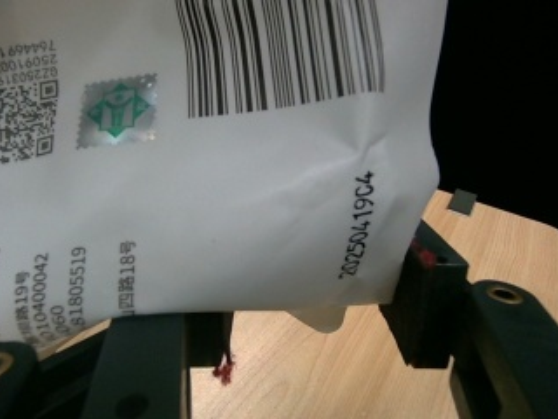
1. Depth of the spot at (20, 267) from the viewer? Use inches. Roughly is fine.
approximately 2 inches
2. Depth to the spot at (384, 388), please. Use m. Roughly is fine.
approximately 0.20 meters
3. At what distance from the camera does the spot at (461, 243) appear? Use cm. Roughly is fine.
approximately 31 centimeters
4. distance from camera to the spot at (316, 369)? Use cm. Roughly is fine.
approximately 20 centimeters
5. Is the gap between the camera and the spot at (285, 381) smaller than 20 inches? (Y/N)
Y
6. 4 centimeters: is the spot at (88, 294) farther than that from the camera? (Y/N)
Y
